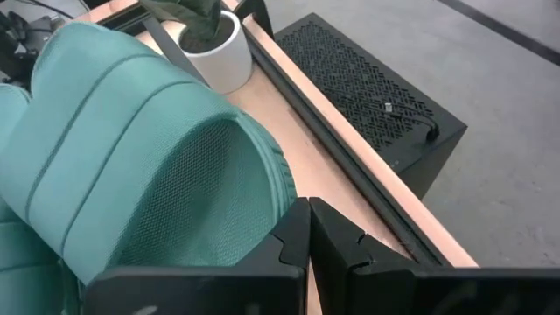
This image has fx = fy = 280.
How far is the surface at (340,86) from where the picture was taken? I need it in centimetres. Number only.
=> 74.0
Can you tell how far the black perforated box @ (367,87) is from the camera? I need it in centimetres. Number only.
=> 71.9
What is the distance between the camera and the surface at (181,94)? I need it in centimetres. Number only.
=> 11.7
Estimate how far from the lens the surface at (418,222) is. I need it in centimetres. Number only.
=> 27.0
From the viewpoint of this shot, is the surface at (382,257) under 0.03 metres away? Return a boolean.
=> false
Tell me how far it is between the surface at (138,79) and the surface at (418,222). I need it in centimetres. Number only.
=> 26.1
